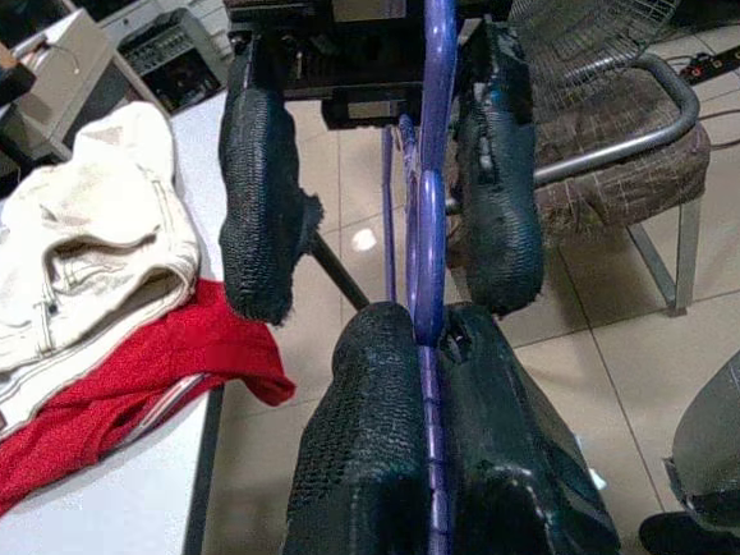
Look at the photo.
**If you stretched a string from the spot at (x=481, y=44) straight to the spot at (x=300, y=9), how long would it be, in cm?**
About 4.8cm

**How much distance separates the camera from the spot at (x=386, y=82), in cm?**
About 15.8cm

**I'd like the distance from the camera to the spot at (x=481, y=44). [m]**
About 0.136m

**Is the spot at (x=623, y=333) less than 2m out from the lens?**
Yes

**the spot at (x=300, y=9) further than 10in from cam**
No

